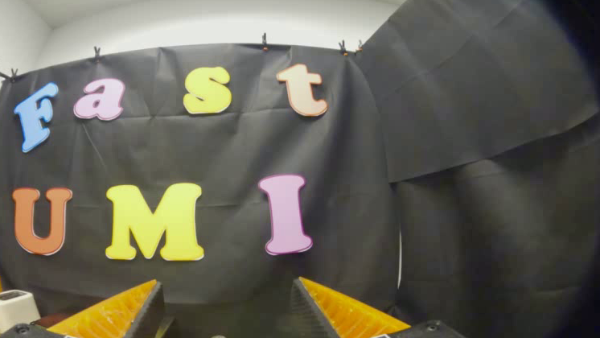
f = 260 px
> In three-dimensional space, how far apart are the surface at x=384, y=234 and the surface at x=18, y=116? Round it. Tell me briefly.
Roughly 172 centimeters.
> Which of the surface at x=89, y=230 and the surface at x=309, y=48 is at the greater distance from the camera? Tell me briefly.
Looks like the surface at x=309, y=48.
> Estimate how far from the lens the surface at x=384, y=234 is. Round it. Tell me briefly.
Around 94 centimeters.
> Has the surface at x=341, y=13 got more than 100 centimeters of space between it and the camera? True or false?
true
